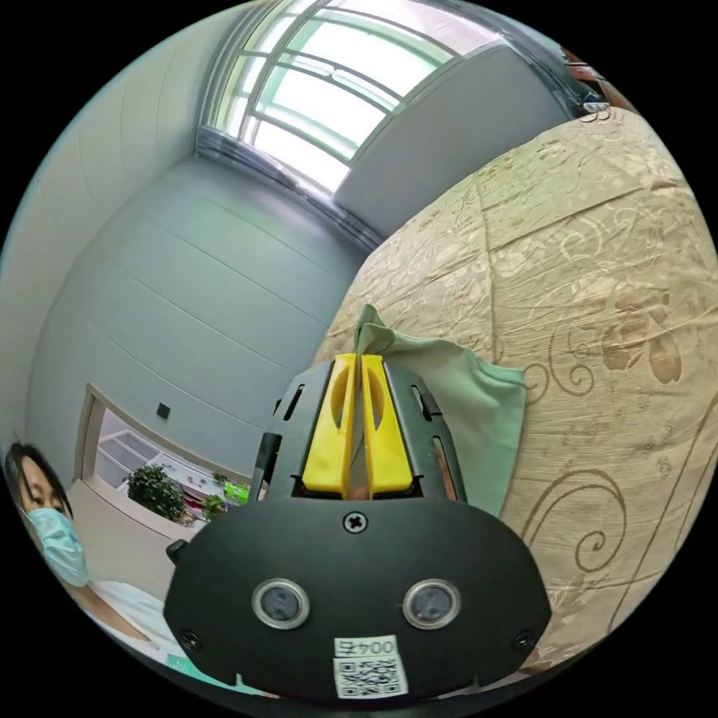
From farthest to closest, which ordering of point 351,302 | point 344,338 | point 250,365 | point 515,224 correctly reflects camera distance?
1. point 250,365
2. point 351,302
3. point 344,338
4. point 515,224

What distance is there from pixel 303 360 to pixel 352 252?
5.034ft

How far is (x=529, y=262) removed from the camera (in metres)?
0.363

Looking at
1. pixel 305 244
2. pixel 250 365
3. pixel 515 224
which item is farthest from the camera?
pixel 305 244

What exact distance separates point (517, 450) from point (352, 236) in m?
2.679

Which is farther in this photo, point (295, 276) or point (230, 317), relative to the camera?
point (295, 276)

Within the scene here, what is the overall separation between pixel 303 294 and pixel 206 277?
1.005 m

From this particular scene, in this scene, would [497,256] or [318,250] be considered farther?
[318,250]

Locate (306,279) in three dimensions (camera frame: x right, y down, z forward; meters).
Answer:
(-0.596, -0.922, 2.100)

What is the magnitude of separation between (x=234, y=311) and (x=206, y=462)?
1389 mm

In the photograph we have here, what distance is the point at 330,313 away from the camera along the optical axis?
220.3 centimetres

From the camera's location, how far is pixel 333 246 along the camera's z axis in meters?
2.312

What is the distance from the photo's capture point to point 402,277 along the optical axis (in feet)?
2.987

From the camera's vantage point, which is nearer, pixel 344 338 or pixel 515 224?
pixel 515 224

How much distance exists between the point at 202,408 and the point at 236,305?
38.65 inches

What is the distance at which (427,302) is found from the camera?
0.647m

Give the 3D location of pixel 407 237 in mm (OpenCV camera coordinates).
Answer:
(285, -793, 1145)

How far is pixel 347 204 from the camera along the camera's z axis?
6.502ft

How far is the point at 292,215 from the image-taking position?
6.736 ft

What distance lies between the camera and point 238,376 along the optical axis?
1667 mm

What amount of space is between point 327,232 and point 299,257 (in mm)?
565

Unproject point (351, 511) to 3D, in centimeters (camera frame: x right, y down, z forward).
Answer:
(-0.3, 3.9, 4.8)

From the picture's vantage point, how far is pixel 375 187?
1652 mm
